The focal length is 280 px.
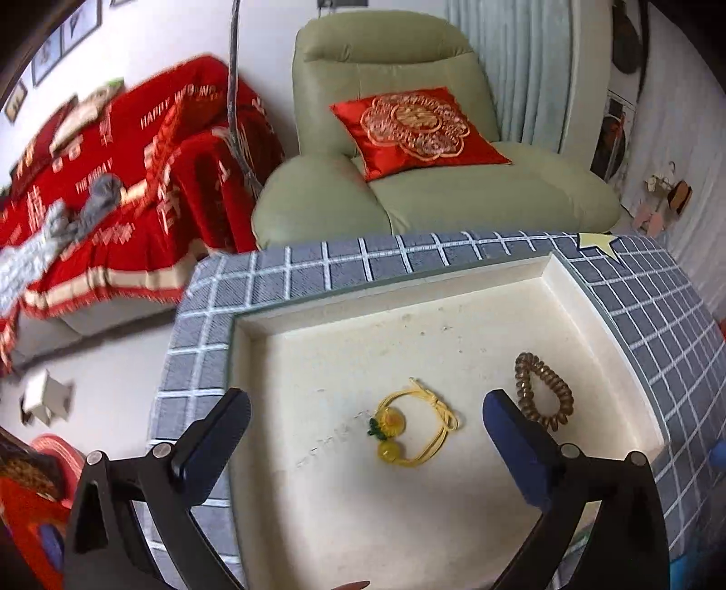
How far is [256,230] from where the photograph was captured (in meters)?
0.462

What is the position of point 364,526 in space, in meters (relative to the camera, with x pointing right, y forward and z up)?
(-0.001, 0.127, -0.125)

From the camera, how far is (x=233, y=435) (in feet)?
0.288

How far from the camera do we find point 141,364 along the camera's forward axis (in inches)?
33.17

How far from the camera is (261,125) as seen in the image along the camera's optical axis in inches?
36.81

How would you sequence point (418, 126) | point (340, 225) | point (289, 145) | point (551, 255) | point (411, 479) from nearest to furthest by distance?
point (411, 479), point (551, 255), point (340, 225), point (418, 126), point (289, 145)

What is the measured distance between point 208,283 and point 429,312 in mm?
223

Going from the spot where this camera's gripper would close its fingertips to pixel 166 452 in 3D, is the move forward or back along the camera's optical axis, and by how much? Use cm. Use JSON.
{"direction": "back", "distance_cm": 7.0}

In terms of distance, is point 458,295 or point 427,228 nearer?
point 458,295

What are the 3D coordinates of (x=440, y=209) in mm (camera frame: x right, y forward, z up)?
(145, 507, 196)

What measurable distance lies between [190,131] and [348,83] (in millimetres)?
542

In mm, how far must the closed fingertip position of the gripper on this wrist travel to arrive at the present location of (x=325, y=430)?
63

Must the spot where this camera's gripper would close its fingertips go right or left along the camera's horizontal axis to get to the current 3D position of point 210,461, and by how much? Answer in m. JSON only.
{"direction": "left", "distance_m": 0.050}

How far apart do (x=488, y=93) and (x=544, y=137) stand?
0.298 m

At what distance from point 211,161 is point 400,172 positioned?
1.508 feet

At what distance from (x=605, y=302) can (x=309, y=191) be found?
52.2 cm

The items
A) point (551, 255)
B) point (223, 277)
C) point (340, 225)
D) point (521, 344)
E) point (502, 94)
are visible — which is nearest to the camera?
point (521, 344)

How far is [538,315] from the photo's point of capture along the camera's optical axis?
8.47 inches

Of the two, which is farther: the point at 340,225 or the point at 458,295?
the point at 340,225

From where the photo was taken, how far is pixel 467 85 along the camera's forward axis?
2.520ft

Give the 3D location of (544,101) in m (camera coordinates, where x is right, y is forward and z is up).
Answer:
(0.655, 0.652, 0.769)

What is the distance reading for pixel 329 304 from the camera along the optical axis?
20.8cm

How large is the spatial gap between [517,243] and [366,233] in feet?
0.820

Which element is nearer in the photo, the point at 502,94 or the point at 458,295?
the point at 458,295

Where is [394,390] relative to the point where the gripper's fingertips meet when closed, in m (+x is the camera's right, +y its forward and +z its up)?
(0.019, 0.053, -0.020)

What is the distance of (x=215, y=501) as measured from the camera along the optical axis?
0.442ft

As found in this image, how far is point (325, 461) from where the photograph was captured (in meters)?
0.154
